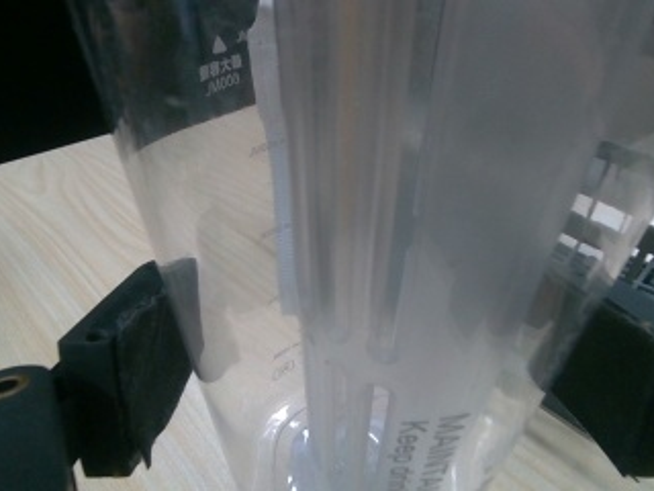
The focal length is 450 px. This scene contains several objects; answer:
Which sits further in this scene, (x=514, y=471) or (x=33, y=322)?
(x=33, y=322)

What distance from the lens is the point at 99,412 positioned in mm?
64

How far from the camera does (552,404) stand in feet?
0.69

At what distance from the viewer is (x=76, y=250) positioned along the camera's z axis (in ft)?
0.99

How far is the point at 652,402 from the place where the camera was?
0.218ft

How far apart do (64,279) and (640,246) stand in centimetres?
30.4

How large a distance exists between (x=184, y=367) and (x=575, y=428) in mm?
196

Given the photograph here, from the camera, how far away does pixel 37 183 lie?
37.5cm

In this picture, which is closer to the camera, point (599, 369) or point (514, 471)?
point (599, 369)

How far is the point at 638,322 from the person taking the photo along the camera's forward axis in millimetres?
70

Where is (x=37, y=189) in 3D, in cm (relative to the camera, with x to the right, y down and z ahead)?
(-24.2, -4.7, 36.7)

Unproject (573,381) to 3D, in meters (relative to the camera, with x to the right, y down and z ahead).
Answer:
(0.046, 0.025, 0.082)

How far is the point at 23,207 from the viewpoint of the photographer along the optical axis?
0.34m

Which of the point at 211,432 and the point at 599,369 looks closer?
the point at 599,369

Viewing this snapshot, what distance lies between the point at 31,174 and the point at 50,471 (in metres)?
0.42

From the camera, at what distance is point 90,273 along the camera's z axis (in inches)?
11.19

